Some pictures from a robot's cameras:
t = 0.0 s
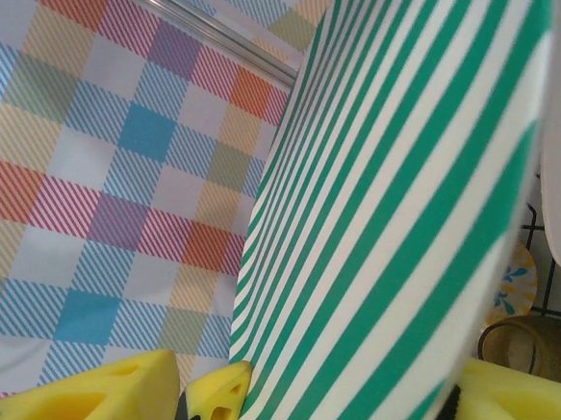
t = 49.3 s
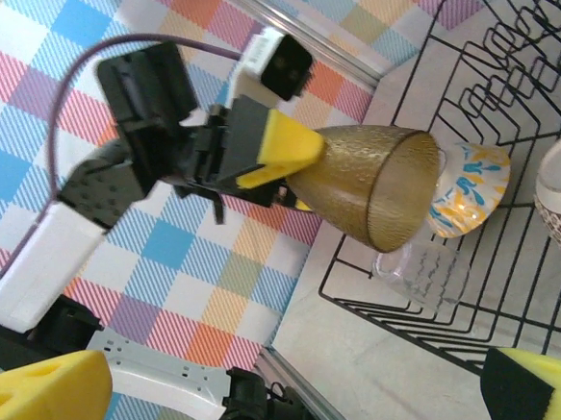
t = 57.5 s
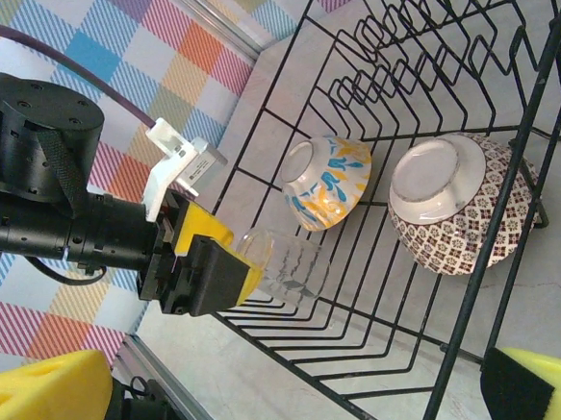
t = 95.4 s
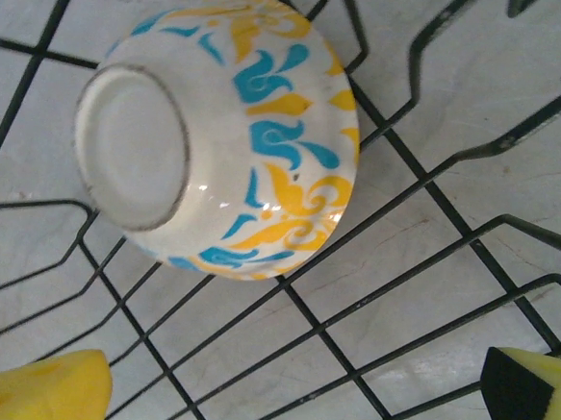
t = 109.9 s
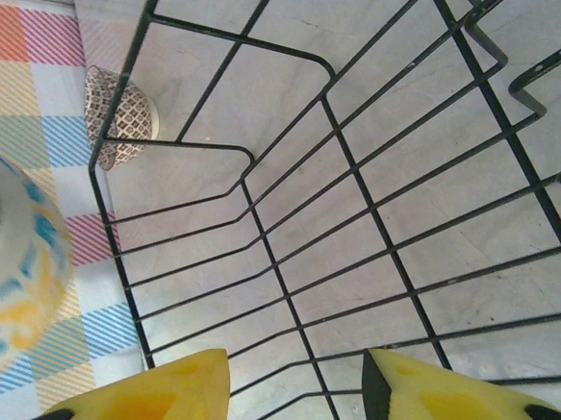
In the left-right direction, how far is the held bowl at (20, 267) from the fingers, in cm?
10.9 centimeters to the left
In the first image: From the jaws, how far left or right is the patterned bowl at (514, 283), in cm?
20.4 centimeters to the right
